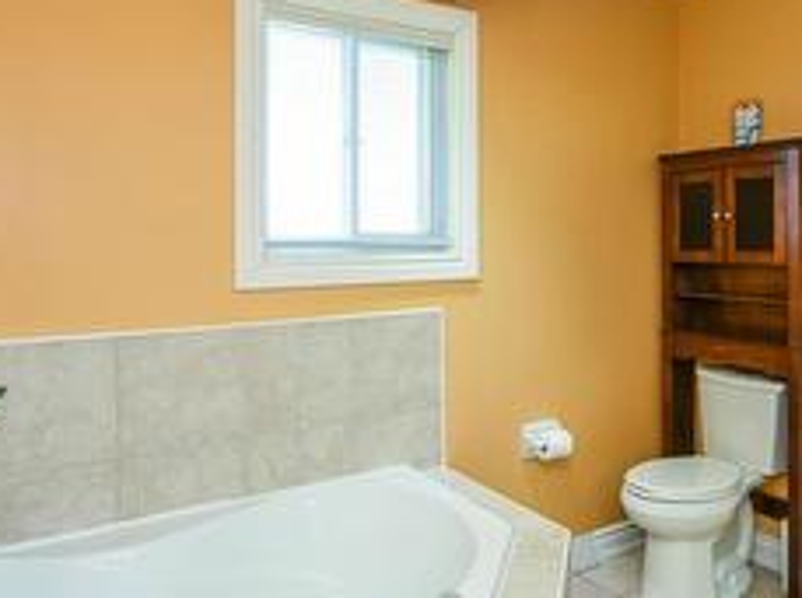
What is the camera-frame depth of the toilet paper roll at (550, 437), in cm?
263.9
